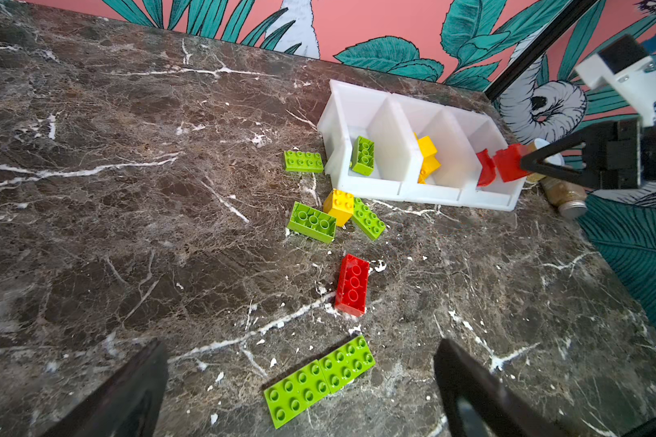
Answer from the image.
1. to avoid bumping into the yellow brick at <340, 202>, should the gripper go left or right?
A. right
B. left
B. left
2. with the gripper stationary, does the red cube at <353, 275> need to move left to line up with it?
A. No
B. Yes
B. Yes
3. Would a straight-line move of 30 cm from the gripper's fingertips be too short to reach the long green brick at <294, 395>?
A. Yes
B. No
B. No
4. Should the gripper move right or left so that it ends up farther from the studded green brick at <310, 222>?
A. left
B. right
A. left
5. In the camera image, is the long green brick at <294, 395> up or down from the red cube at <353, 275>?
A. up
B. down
B. down
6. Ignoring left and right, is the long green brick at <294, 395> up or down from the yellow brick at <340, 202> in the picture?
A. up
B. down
B. down
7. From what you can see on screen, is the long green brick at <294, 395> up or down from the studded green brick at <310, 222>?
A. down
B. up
A. down
